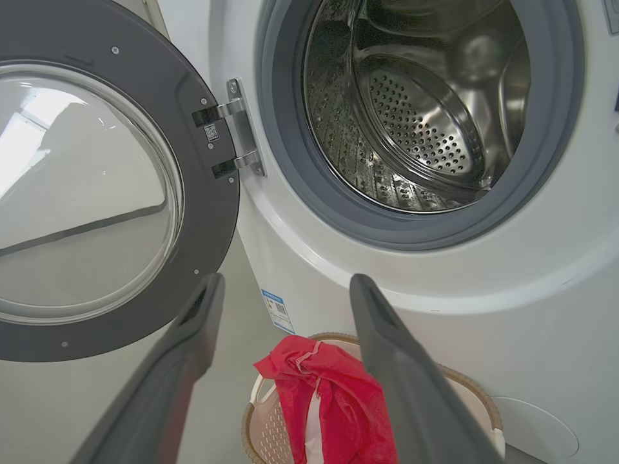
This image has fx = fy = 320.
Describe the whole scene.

A white front-loading washing machine stands with its round door swung open to the left, showing an empty, shiny drum. Below it is a beige basket with red cloth in or over it. Two blurry gray gripper fingers reach in from the bottom of the view.

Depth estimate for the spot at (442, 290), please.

Around 370 mm.

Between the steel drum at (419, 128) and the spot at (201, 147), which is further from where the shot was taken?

The steel drum at (419, 128).

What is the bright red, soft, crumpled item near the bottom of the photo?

It is a piece of red fabric, possibly a garment.

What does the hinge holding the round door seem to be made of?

The hinge seems to be made of metal.

